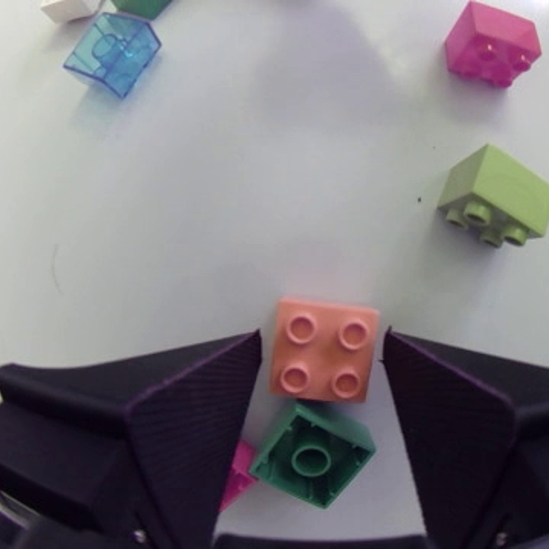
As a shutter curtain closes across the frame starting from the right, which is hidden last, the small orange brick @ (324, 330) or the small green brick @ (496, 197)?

The small orange brick

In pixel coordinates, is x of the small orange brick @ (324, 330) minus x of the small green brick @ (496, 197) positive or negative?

Negative

